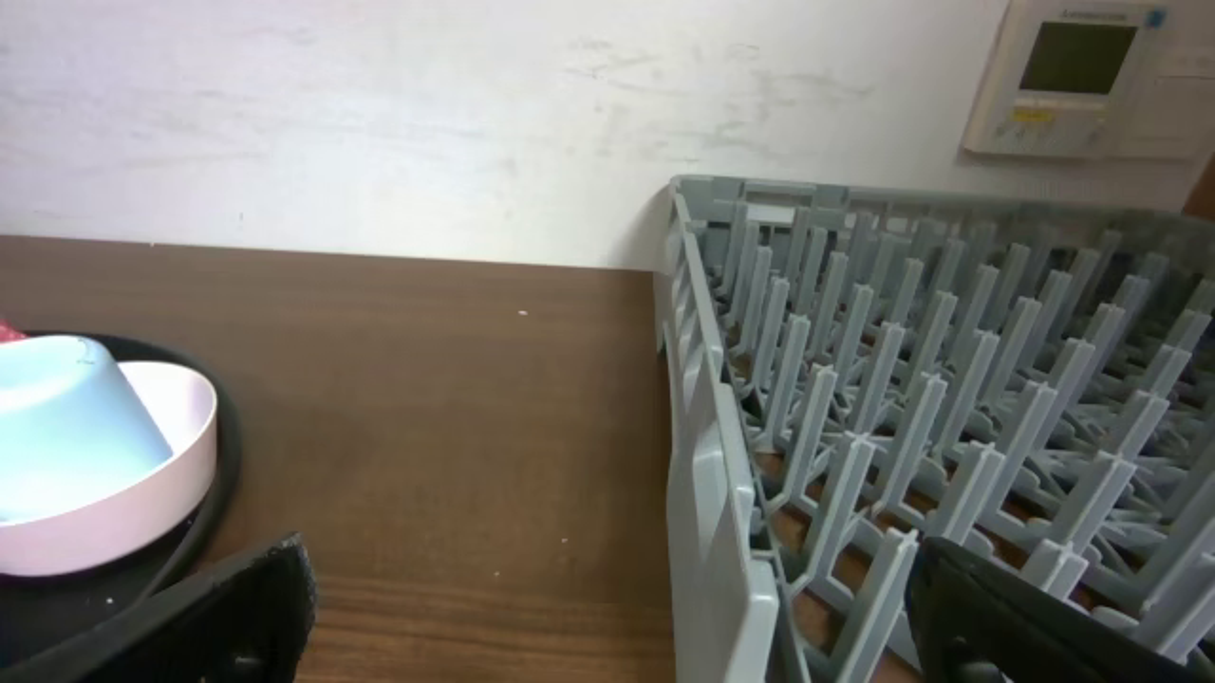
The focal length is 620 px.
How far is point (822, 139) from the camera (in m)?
0.556
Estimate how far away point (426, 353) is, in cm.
46.7
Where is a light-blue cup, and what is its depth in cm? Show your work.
Position in the image: (82, 443)
Edges: (85, 338), (85, 503)
Size in the image = 503 - 338 = 165 px
True size ≈ 7.4 cm
Distance from the camera = focal length × true size / size in the image = 620 × 7.4 / 165 = 27.8 cm
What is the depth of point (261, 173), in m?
0.580
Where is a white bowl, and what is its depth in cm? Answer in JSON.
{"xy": [69, 541], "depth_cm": 26.0}
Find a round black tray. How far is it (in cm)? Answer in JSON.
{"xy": [57, 606], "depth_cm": 26.6}
